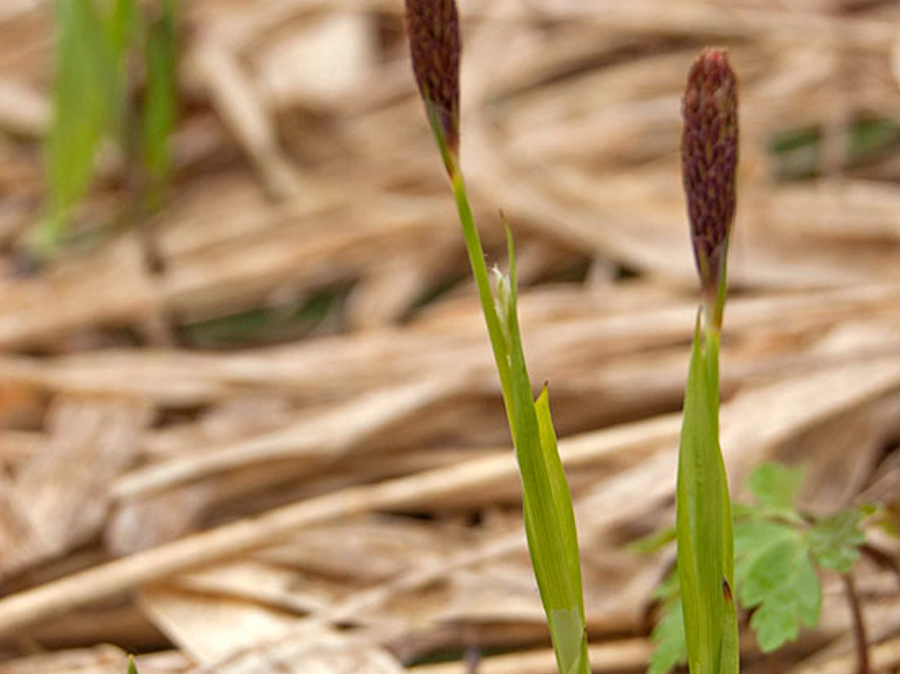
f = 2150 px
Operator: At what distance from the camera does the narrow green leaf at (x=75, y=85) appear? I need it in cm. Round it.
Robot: 44 cm
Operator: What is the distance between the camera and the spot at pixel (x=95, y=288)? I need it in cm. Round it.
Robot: 44 cm
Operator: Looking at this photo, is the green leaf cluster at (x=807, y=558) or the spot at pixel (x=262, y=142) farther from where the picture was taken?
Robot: The spot at pixel (x=262, y=142)
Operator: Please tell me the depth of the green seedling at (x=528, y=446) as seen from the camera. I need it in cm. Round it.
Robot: 25 cm
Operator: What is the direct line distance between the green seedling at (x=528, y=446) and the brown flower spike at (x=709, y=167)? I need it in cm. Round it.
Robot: 4 cm
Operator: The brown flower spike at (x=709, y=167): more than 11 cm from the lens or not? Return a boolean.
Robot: True
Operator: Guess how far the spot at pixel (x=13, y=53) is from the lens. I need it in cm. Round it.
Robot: 51 cm
